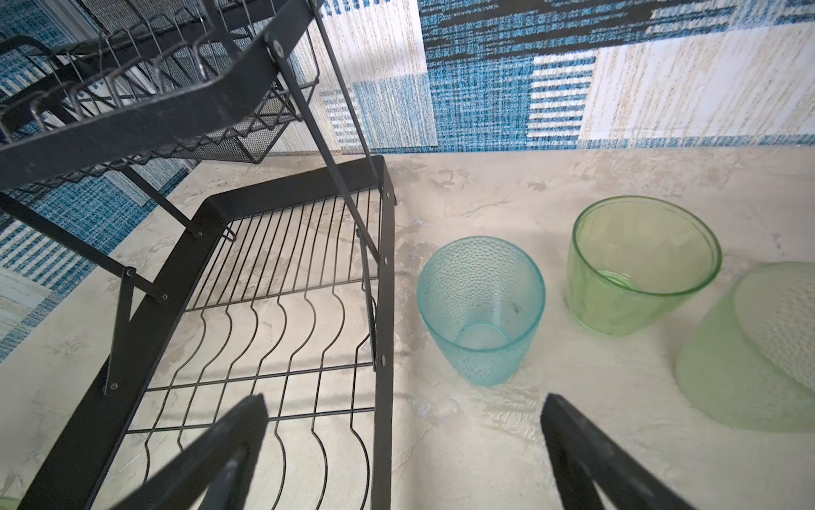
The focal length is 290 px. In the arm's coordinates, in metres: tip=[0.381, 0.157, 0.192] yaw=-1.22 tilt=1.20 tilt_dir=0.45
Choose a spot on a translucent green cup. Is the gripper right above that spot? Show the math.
Translucent green cup: pixel (663, 252)
Spot straight below the gripper: (456, 474)
Offset right in the image ≈ 0.184 m
Offset up in the image ≈ 0.120 m
Image right, in the arm's axes = (cos(yaw), sin(yaw)) = (cos(-1.22), sin(-1.22)) = (0.344, -0.939)
Image up, in the arm's axes = (-sin(yaw), cos(yaw)) = (0.939, 0.344)
Move = offset right × image right + offset up × image up = 0.184 × (0.344, -0.939) + 0.120 × (0.939, 0.344) = (0.176, -0.131) m
Goal = tip + move = (0.381, 0.157) + (0.176, -0.131) = (0.557, 0.026) m
Distance to move = √(0.176² + (-0.131)²) = 0.219 m
Lined up (within 0.02 m)? 0.219 ≥ 0.02, so no
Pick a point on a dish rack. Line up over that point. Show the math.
Dish rack: pixel (264, 312)
Spot straight below the gripper: (456, 474)
Offset right in the image ≈ -0.204 m
Offset up in the image ≈ 0.150 m
Image right, in the arm's axes = (cos(yaw), sin(yaw)) = (cos(-1.22), sin(-1.22)) = (0.344, -0.939)
Image up, in the arm's axes = (-sin(yaw), cos(yaw)) = (0.939, 0.344)
Move = offset right × image right + offset up × image up = -0.204 × (0.344, -0.939) + 0.150 × (0.939, 0.344) = (0.071, 0.243) m
Goal = tip + move = (0.381, 0.157) + (0.071, 0.243) = (0.452, 0.400) m
Distance to move = √(0.071² + 0.243²) = 0.253 m
Already lined up (within 0.02 m)? 0.253 ≥ 0.02, so no
